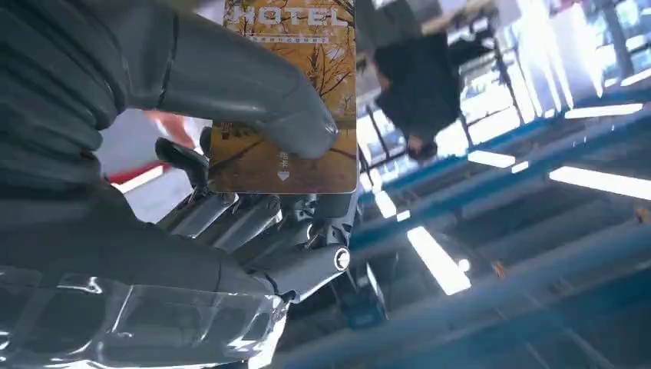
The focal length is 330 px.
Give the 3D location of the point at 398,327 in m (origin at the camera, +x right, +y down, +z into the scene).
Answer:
(0.489, 0.950, 2.227)

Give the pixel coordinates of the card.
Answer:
(321, 71)

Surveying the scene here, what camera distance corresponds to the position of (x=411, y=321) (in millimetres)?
2212

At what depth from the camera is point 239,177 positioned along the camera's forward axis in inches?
4.52

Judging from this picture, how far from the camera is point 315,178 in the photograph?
0.380 ft

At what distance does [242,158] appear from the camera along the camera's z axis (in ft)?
0.378

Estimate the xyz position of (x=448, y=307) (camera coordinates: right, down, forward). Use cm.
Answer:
(81.0, 79.6, 218.5)

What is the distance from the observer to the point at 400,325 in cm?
221.9

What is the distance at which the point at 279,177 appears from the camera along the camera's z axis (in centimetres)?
11.5

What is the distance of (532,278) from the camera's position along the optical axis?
2.157 m

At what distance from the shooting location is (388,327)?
2222 mm
